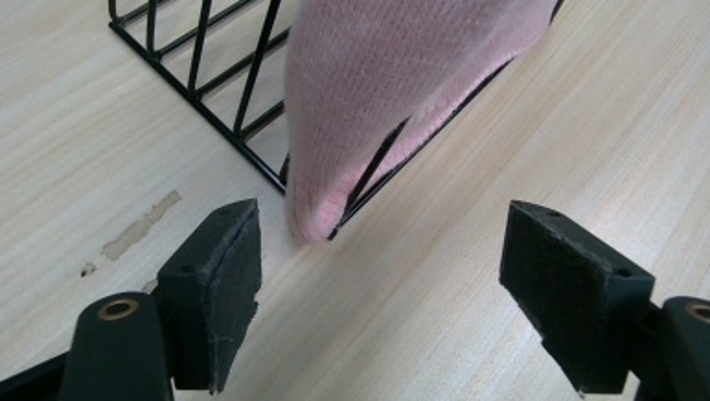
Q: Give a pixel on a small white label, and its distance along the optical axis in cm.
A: I can't find the small white label in this picture.
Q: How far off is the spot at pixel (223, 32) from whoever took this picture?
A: 21.2 cm
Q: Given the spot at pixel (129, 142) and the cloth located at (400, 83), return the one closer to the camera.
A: the cloth located at (400, 83)
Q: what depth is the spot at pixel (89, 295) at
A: 15.5 cm
